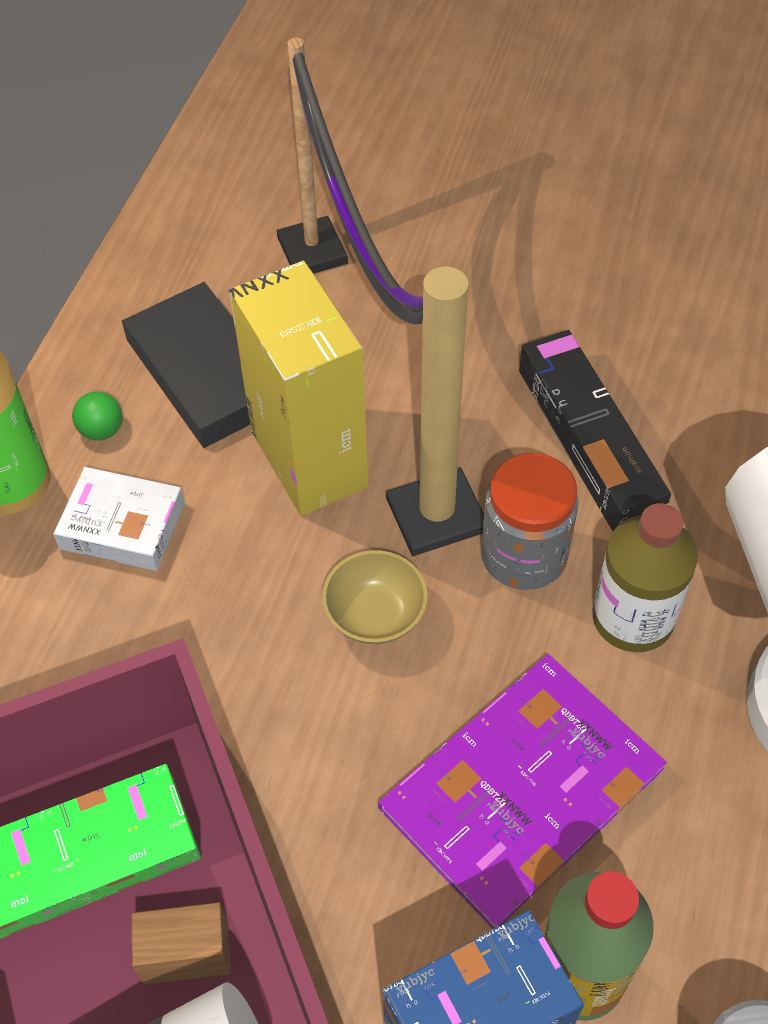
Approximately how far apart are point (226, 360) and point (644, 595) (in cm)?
43.4

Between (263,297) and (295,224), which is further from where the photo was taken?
(295,224)

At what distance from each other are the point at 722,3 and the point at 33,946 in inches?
47.42

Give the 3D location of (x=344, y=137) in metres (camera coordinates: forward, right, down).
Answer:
(1.386, -0.041, -0.386)

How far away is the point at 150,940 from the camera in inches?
35.09

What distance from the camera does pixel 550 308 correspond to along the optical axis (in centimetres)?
125.7

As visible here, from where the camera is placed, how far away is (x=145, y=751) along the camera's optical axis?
1019 millimetres

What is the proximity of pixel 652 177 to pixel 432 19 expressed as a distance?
330 millimetres

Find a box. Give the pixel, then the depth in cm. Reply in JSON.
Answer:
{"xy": [194, 360], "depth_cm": 119.1}

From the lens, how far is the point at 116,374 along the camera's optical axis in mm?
1221

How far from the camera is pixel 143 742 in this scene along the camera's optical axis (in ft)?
3.35

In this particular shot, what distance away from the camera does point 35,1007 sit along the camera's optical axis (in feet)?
3.01

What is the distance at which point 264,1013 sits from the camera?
3.001 ft

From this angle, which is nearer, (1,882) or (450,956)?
(450,956)

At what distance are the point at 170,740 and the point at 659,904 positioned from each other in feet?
1.25

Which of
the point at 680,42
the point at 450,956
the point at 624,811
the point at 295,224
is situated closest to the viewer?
the point at 450,956

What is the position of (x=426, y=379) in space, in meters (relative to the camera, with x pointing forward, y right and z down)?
(0.964, 0.030, -0.095)

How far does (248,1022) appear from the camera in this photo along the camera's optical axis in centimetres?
79.5
